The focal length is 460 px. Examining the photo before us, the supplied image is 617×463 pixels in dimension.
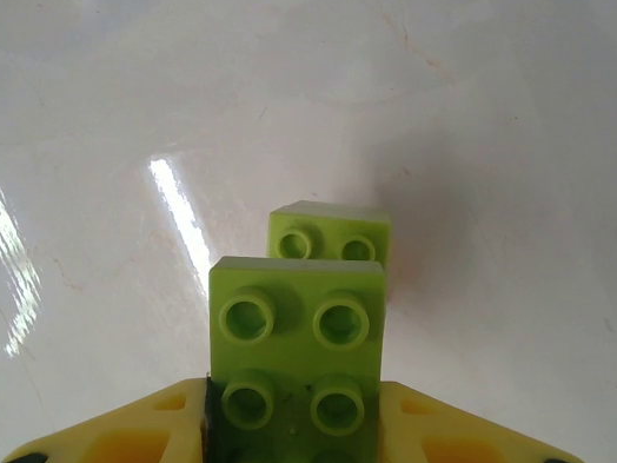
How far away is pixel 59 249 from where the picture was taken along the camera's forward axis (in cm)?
22.8

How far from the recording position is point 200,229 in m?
0.210

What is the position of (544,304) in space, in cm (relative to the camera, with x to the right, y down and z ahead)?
(9.2, 2.9, 18.4)

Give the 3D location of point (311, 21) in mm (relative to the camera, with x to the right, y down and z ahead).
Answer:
(1, -84, 186)

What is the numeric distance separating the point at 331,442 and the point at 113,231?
17.1 cm

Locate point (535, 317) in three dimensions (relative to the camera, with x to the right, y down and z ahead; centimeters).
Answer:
(9.0, 3.4, 18.6)

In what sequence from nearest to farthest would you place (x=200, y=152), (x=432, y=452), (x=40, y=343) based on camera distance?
(x=432, y=452) < (x=200, y=152) < (x=40, y=343)

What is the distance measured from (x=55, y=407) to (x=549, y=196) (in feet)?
0.862

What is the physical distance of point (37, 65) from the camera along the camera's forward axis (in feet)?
0.704

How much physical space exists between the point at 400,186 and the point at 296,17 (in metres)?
0.080

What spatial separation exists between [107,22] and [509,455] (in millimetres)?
221

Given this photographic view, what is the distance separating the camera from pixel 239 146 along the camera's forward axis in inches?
7.88

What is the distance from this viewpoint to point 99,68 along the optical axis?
20.8cm

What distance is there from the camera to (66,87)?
0.213 m

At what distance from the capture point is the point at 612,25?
166 mm

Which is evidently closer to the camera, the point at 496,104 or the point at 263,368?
the point at 263,368

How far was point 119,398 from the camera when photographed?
0.235 metres

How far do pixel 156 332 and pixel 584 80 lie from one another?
21.0 cm

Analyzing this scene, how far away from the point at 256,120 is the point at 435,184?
78 mm

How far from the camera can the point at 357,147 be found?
0.623ft

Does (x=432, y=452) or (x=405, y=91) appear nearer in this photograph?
(x=432, y=452)

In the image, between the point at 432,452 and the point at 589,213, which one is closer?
the point at 432,452

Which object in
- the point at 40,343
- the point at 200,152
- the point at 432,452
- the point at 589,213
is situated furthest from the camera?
the point at 40,343
